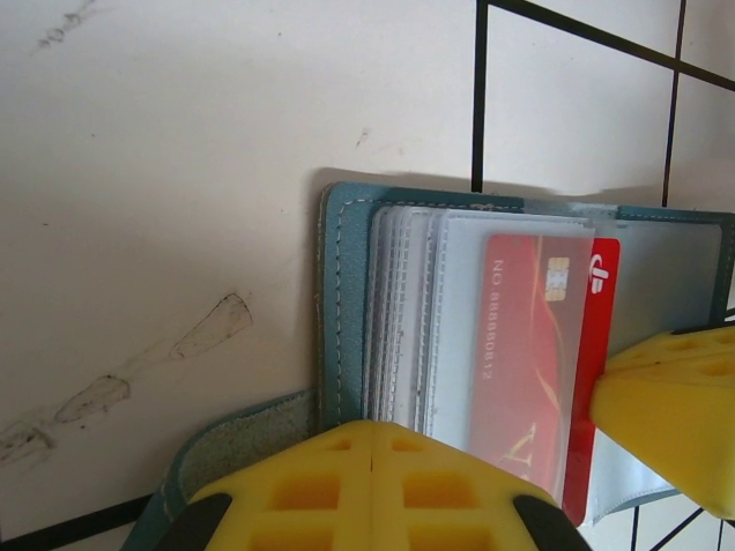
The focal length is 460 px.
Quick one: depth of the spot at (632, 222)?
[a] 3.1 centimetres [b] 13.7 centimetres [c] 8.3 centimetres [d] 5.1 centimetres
b
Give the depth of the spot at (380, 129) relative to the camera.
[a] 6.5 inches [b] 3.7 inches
b
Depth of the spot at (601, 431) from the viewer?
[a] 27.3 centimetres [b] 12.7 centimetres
b
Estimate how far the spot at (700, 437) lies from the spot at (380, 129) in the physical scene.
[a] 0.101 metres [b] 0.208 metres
a
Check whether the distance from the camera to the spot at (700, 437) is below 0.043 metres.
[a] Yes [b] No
b
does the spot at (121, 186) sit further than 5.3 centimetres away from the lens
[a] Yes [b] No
a
